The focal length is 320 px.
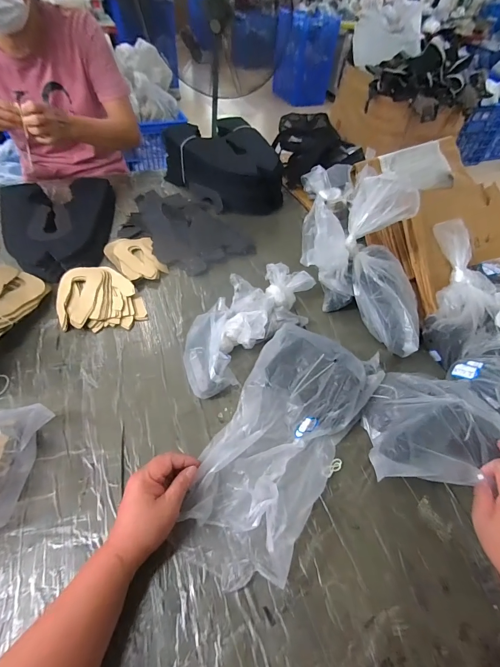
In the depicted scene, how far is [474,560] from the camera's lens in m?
0.388

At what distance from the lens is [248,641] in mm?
337

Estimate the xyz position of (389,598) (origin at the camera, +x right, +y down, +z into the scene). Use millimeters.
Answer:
(157, 298, 362)

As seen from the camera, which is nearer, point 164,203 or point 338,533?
point 338,533

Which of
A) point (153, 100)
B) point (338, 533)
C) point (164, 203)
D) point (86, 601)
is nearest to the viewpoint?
point (86, 601)

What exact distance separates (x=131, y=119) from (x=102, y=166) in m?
0.186

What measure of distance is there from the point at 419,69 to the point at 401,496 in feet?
8.863

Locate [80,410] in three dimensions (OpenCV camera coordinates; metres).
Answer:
(-0.261, 0.119, 0.495)

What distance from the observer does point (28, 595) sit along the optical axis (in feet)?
1.155

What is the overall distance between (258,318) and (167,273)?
10.76 inches

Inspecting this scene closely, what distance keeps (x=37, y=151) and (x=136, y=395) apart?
0.833 metres

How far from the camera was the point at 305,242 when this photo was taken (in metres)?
0.561

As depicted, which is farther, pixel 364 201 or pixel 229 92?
pixel 229 92

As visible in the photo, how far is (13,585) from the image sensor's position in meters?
0.357

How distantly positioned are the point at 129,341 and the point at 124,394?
10.7 cm

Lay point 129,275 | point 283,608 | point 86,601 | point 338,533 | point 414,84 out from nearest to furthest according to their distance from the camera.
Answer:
1. point 86,601
2. point 283,608
3. point 338,533
4. point 129,275
5. point 414,84

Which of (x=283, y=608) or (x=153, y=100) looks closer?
(x=283, y=608)

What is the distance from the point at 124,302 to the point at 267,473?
413 millimetres

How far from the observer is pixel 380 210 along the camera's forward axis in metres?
0.513

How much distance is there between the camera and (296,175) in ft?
3.153

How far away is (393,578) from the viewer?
37.6cm

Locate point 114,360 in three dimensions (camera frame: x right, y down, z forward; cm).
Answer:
(-23.4, 4.7, 55.5)

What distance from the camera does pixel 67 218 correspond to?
73.2 cm
